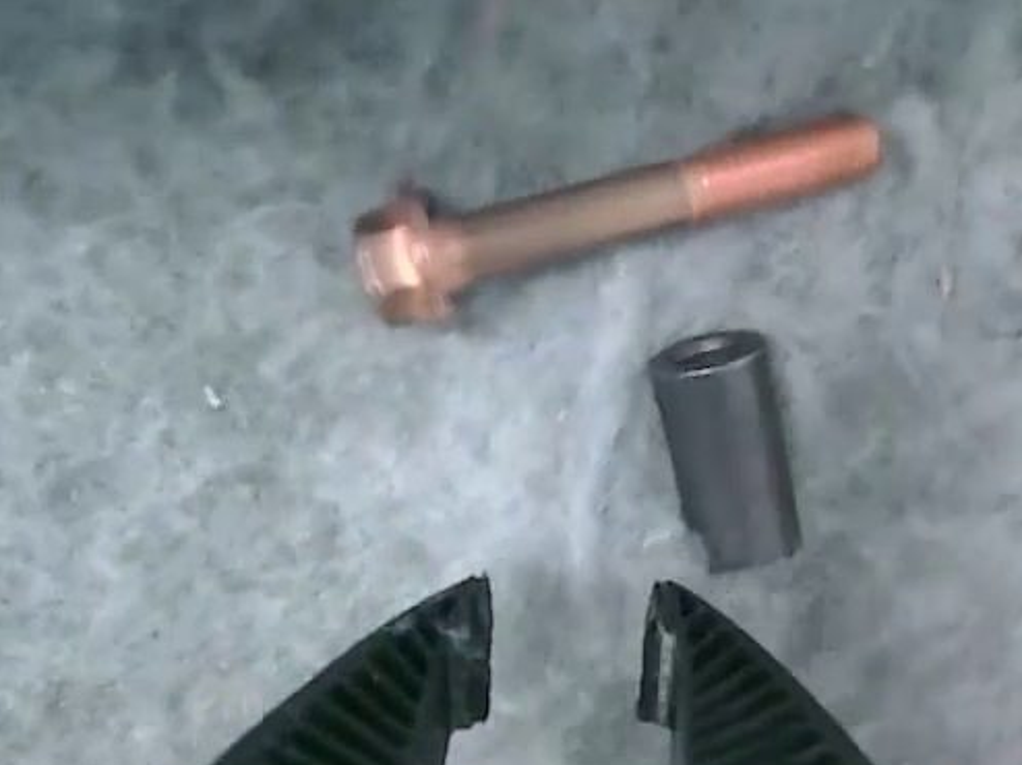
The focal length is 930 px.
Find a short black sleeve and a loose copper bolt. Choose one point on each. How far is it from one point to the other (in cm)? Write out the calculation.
Short black sleeve: pixel (727, 447), depth ≈ 14.5 cm
Loose copper bolt: pixel (603, 213), depth ≈ 13.3 cm
Gap across the image ≈ 3.8 cm
Depth gap = 14.5 - 13.3 = 1.2 cm
Distance = √(gap across the image² + depth gap²) = √(3.8² + 1.2²) = 4.0 cm
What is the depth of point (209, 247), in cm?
13.3
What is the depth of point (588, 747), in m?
0.169
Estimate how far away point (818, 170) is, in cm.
13.7
